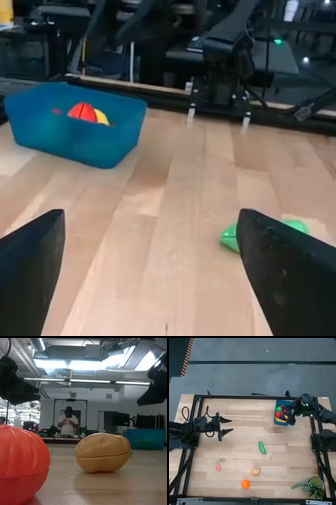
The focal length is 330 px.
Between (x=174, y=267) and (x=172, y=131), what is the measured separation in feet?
1.07

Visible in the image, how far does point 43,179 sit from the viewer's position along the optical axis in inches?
15.34

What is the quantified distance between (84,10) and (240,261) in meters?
0.93

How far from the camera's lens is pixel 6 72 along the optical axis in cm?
332.9

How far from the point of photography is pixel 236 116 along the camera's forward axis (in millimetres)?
661

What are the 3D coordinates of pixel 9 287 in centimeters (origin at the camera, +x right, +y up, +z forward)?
(-3.2, -2.4, 6.2)

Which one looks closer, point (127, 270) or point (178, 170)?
point (127, 270)

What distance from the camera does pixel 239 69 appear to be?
63.9cm

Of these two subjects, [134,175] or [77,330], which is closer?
[77,330]

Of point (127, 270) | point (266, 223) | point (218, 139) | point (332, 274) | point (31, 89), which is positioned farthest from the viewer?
point (218, 139)

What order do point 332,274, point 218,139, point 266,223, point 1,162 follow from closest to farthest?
point 332,274, point 266,223, point 1,162, point 218,139

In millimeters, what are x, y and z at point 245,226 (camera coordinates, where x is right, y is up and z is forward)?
(23, -17, 101)

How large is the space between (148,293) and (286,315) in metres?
0.20

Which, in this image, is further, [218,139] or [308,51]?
[308,51]

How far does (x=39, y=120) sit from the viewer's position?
1.384ft

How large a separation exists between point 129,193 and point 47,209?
101 mm

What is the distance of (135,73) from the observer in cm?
99.9

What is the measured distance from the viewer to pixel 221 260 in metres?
0.32

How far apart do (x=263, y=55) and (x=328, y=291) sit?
3.414ft

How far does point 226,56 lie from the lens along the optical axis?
62.1 cm

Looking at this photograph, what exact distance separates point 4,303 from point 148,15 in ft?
1.31

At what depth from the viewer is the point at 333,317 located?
0.07 metres

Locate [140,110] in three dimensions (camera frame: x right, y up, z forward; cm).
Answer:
(-4.0, 8.1, 45.7)
